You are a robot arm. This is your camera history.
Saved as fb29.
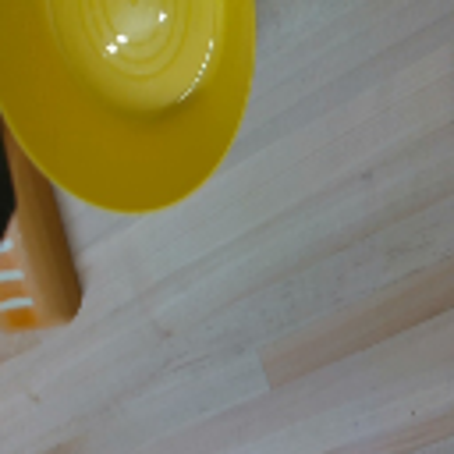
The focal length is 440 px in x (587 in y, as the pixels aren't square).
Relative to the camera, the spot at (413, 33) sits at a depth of 8.9 inches.
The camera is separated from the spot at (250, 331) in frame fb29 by 11.9 inches.
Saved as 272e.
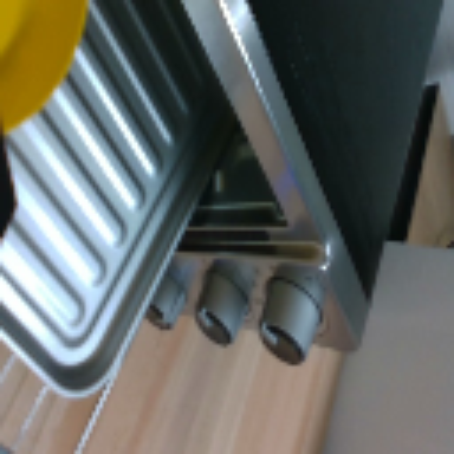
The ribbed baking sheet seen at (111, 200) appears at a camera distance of 10.5 inches.
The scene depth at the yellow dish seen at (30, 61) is 7.9 inches.
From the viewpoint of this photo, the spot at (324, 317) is 10.4 inches away.
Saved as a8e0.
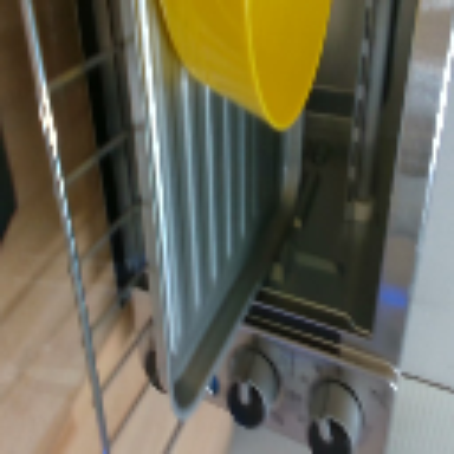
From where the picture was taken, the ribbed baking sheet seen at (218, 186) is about 10.1 inches away.
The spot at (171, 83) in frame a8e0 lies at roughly 7.8 inches from the camera.
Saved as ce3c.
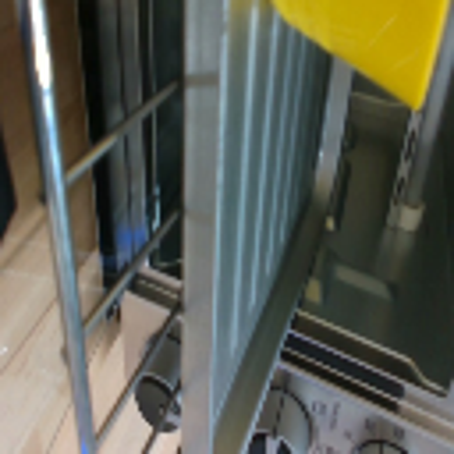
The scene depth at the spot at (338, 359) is 9.4 inches.
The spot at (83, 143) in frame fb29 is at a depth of 8.7 inches.
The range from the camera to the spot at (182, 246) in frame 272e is 12.2 inches.
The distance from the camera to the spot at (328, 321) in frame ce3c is 9.8 inches.
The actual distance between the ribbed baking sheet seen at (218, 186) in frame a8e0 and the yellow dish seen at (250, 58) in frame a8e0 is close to 4.0 inches.
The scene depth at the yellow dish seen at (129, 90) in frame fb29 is 9.2 inches.
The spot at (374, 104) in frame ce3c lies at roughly 15.3 inches from the camera.
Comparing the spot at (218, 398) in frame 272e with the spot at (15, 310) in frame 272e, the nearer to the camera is the spot at (15, 310) in frame 272e.
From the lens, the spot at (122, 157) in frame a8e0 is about 12.0 inches away.
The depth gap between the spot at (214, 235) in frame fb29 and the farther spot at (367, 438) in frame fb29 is 2.6 inches.
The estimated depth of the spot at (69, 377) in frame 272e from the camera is 9.4 inches.
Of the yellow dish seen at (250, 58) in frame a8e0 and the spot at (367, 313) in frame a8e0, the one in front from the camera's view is the yellow dish seen at (250, 58) in frame a8e0.
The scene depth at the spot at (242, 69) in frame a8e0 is 6.6 inches.
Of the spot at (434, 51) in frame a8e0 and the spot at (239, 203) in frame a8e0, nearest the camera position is the spot at (434, 51) in frame a8e0.
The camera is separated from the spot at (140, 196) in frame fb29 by 8.5 inches.
